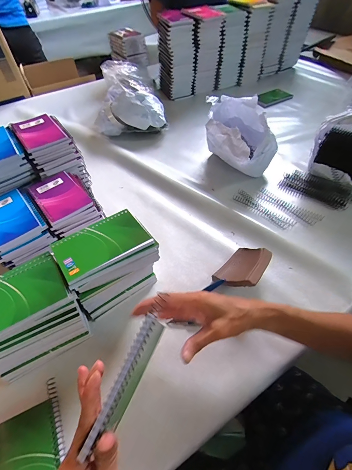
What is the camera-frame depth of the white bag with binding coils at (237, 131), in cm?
66.8
